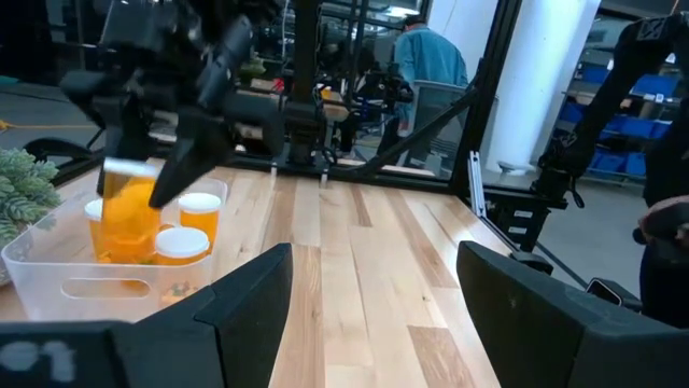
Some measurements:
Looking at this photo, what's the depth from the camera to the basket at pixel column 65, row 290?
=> Maybe 25.2 centimeters.
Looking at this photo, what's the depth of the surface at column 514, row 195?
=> Maybe 78.9 centimeters.
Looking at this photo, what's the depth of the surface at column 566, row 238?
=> Maybe 257.0 centimeters.
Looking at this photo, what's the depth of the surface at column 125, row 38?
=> Maybe 24.4 centimeters.
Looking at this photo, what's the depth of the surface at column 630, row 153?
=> Maybe 365.3 centimeters.
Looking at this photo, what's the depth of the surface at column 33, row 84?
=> Maybe 373.6 centimeters.
